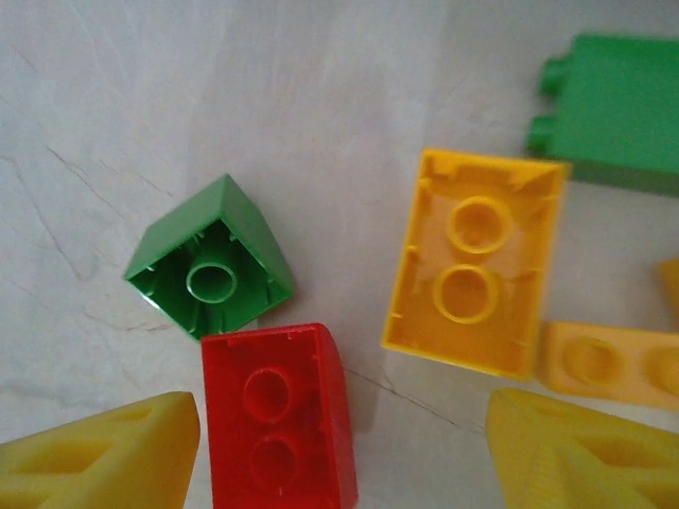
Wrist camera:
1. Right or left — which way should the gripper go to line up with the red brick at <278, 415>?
Left.
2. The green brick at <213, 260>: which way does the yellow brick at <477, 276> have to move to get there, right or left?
Left.
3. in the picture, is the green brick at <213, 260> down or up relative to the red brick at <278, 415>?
Up.
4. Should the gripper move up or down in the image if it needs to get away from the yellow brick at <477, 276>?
Down.
